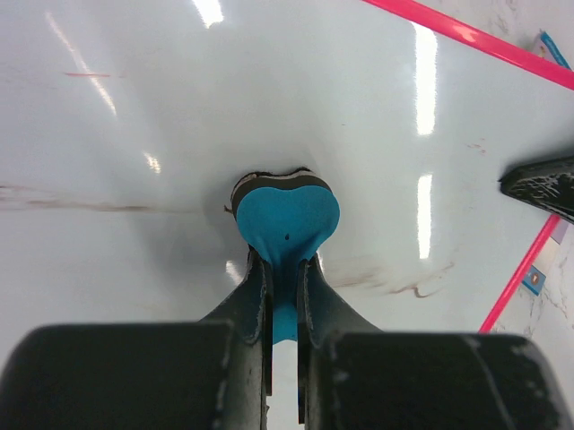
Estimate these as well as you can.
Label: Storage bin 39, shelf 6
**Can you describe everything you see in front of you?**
I see my black gripper fingers at a blue object with a dark underside, over a glossy white board that reflects bright streaks of light. The board has brownish smudges, a short red mark and pinkish-red edges. A dark object with a speckled face sits at the right side.

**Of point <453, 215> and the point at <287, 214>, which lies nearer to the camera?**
The point at <287, 214>, it seems.

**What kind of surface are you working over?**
I'm working over a shiny white surface that looks like a whiteboard.

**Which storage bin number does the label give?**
The label gives storage bin 39.

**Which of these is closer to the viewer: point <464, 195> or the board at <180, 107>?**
Going with the board at <180, 107>.

